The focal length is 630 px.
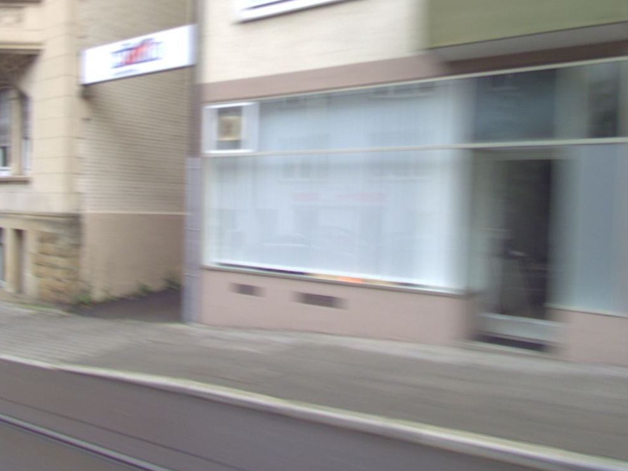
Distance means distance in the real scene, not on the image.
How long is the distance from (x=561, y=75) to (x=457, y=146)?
1322 mm

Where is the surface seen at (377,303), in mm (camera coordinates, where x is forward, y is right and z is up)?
(8269, 763, -831)

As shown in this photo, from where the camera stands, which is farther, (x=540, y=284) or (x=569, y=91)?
(x=540, y=284)

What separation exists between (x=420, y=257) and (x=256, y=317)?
2.50 meters

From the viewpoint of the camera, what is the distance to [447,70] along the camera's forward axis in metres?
7.72

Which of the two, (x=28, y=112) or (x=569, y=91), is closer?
(x=569, y=91)

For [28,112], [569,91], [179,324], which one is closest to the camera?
[569,91]

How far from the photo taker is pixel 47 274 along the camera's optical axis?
11.9 metres

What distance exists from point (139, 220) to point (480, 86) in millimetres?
7953

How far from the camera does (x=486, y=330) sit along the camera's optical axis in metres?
8.44

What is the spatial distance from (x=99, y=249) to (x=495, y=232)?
7.58 m

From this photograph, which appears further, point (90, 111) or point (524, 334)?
point (90, 111)

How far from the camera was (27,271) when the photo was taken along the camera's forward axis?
40.6ft

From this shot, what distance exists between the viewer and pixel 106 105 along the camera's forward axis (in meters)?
12.4

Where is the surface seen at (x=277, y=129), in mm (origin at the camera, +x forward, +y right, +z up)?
(9211, -539, 1491)

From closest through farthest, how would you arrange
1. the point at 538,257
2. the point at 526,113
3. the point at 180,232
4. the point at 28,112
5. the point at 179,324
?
the point at 526,113 → the point at 179,324 → the point at 538,257 → the point at 28,112 → the point at 180,232

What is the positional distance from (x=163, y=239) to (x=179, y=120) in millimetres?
2699

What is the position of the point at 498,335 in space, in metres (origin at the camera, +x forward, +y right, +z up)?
(8.31, 2.20, -1.19)

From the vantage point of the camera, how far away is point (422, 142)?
8128 mm

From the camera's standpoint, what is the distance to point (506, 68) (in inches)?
292

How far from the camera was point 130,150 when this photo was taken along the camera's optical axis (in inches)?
511

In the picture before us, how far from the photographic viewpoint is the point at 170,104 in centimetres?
1394

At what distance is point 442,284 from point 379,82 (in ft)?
8.39
